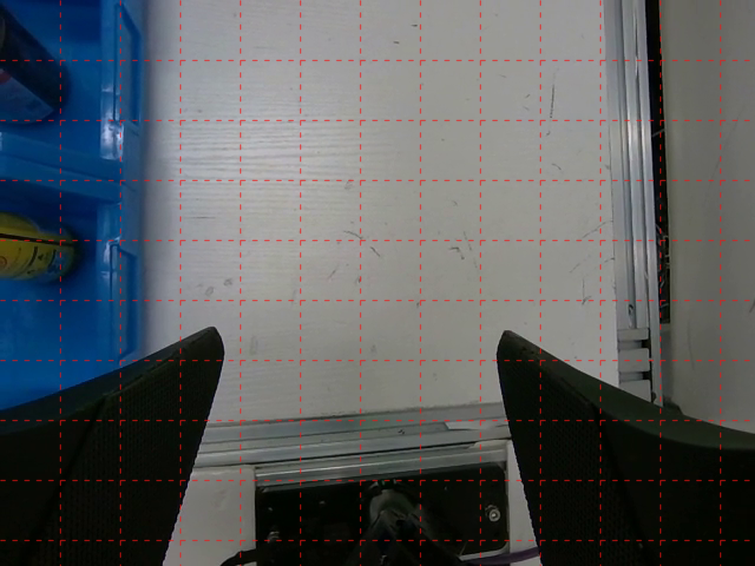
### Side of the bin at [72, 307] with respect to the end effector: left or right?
left

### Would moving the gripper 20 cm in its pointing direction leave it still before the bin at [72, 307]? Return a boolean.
false

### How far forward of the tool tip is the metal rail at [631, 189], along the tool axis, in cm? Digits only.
26.6

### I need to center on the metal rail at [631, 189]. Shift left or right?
right

